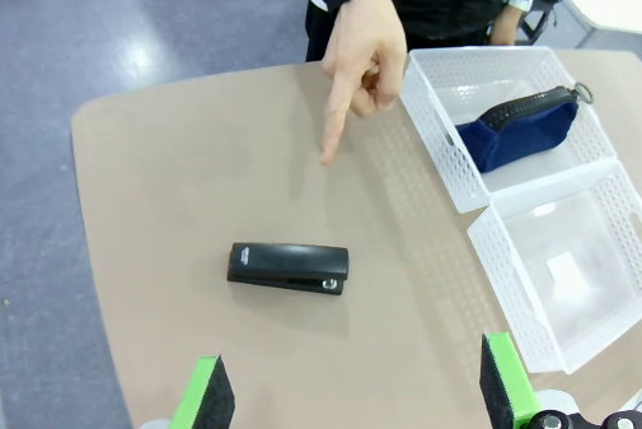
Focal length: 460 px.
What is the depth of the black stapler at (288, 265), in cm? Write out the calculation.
Physical size ≈ 11.3 cm
Opposite edges: (228, 259), (347, 272)
Size in pixels = √((347 - 228)² + (272 - 259)²) = 120 px
Distance from the camera = focal length × physical size / size in pixels = 460 × 11.3 / 120 = 43.3 cm
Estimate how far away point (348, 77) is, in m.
0.40
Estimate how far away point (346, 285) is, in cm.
48.6
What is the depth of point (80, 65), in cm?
156.2
